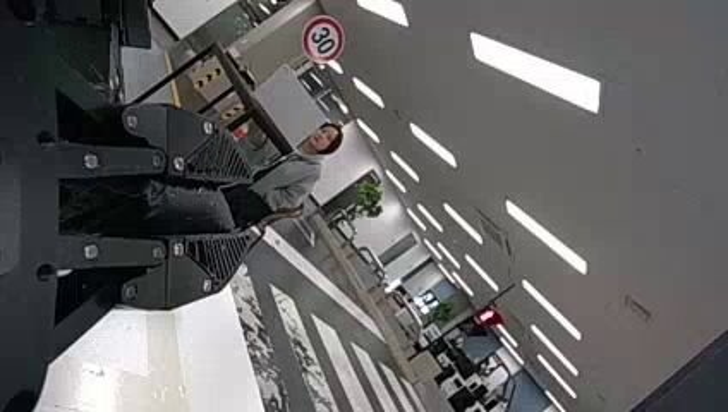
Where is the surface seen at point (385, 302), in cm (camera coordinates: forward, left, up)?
(772.5, -32.3, -204.7)

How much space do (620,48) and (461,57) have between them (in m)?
1.75

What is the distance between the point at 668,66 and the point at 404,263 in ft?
23.25

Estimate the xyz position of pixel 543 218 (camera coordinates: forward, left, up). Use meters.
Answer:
(4.332, -2.023, -0.170)

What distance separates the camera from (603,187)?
9.796 ft

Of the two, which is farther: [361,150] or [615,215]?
[361,150]

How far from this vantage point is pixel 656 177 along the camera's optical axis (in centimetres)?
242.8

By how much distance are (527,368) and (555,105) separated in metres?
7.89

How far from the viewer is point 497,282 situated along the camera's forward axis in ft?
24.53

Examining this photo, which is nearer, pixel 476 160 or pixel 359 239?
pixel 476 160

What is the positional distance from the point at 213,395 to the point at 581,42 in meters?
2.73

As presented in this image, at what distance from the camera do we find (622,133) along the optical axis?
2451mm

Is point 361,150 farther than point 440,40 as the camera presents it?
Yes

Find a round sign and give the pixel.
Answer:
(323, 40)

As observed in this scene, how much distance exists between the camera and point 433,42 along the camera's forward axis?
3996 millimetres

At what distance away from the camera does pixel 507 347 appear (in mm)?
8855

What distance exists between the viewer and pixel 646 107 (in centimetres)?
218.2

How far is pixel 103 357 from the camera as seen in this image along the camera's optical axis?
35.9 centimetres
